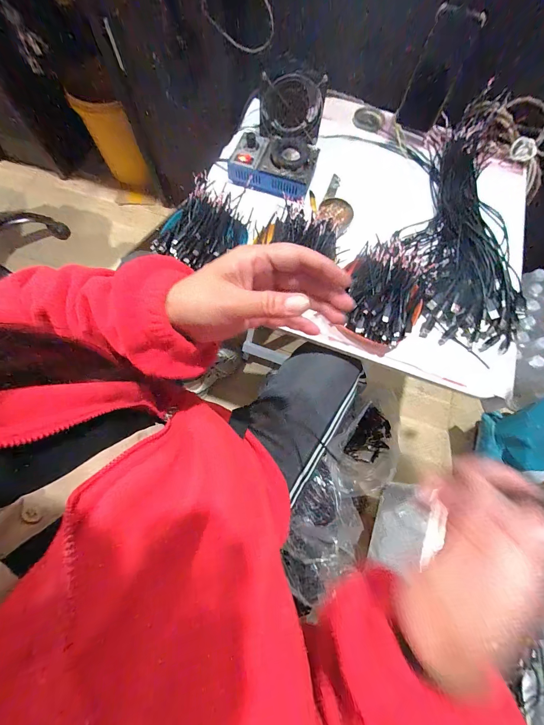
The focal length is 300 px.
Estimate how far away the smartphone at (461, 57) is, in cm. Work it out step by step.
Opposite edges: (450, 1), (396, 130)
True span across the view: about 26.6 cm
Apparent span = sqrt((450 - 396)^2 + (130 - 1)^2) = 140 px
Distance from the camera = focal length * true span / apparent span = 300 * 26.6 / 140 = 57.0 cm
